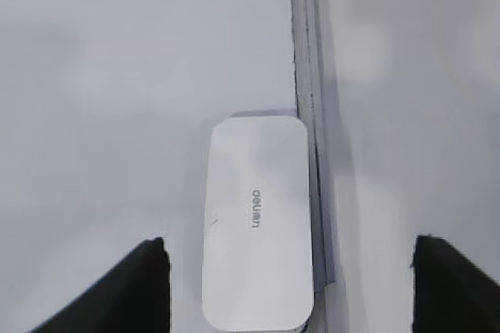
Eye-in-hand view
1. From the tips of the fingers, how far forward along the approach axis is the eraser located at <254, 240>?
about 15.4cm
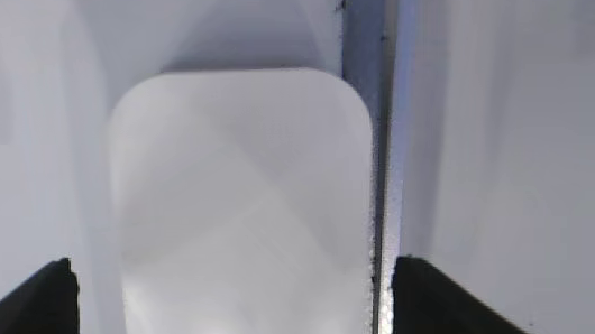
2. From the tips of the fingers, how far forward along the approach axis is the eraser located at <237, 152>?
about 2.6cm
